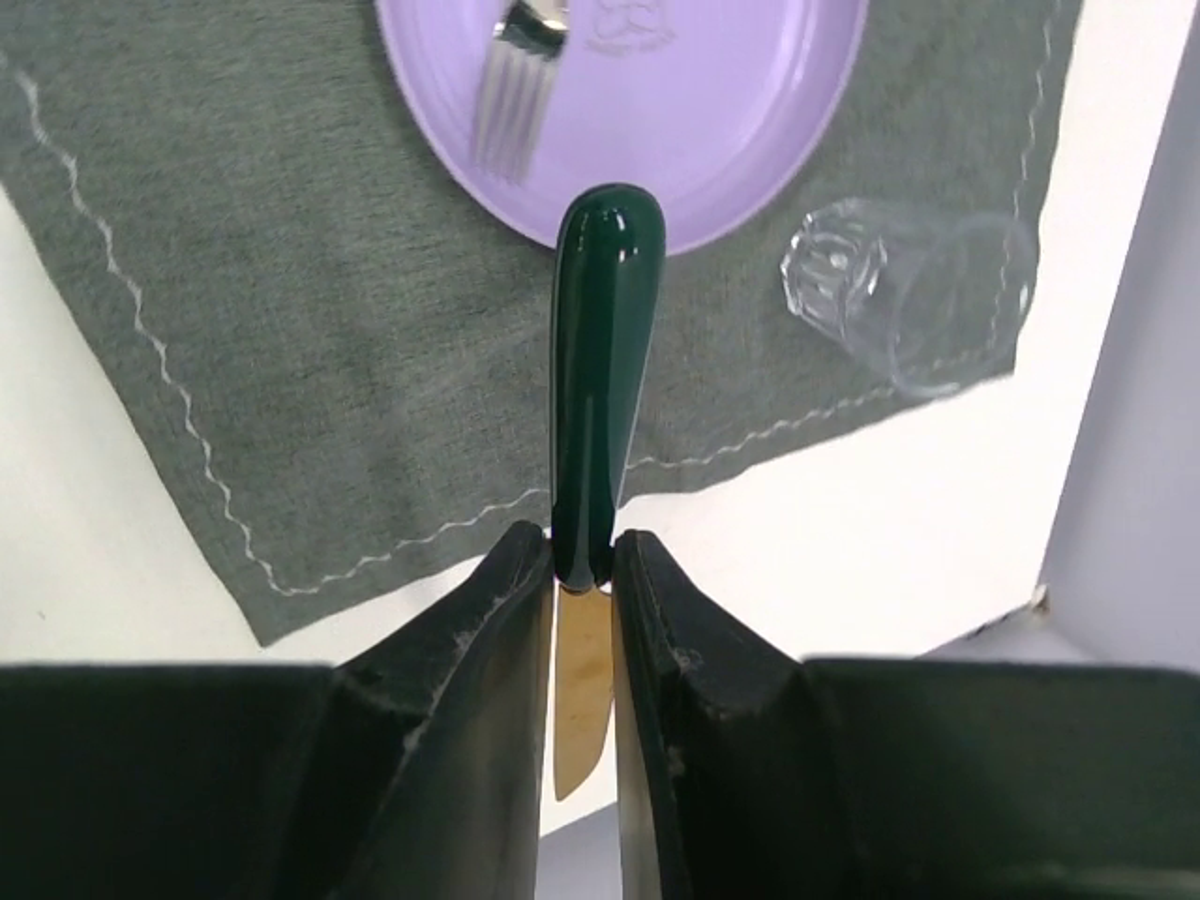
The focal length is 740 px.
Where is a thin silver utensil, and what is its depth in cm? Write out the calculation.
Location: (531, 29)
Edges: (483, 75), (550, 94)
Apparent span = sqrt((550 - 483)^2 + (94 - 75)^2) = 70 px
Physical span ≈ 2.6 cm
Depth = focal length * physical span / apparent span = 740 * 2.6 / 70 = 27.5 cm
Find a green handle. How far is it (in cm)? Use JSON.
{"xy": [614, 233], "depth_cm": 9.2}
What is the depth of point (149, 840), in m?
0.028
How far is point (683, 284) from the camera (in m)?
0.355
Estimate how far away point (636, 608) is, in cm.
9.6
